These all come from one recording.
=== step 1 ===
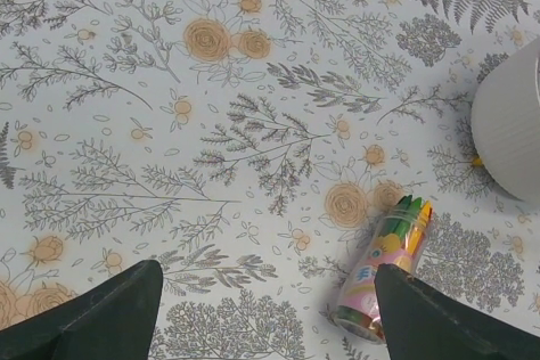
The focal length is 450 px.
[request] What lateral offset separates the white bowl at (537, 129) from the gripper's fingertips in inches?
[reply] 8.1 inches right.
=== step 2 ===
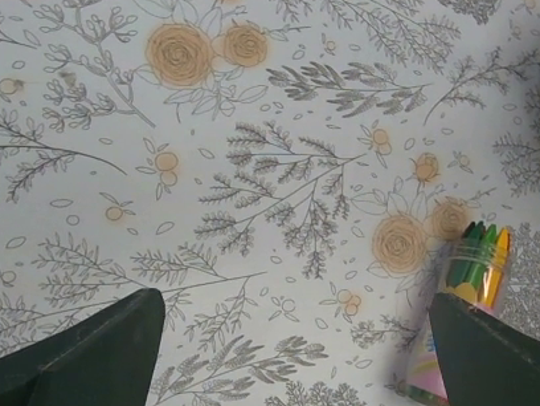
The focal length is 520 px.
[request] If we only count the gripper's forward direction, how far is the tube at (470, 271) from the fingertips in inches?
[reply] 4.2 inches.
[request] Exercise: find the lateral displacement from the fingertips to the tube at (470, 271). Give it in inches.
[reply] 4.1 inches right.
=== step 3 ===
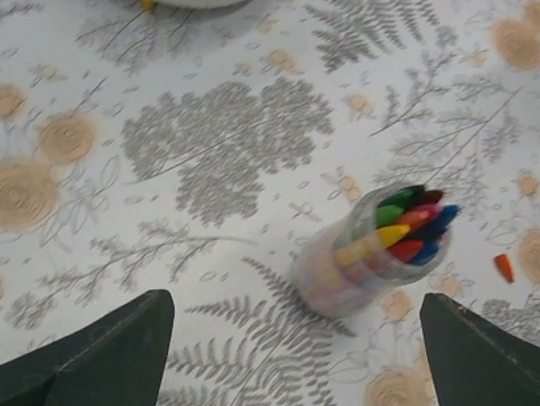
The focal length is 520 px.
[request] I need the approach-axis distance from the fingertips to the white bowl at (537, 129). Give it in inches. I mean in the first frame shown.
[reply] 7.5 inches.
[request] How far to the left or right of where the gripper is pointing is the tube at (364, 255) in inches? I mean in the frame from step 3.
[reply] 1.1 inches right.
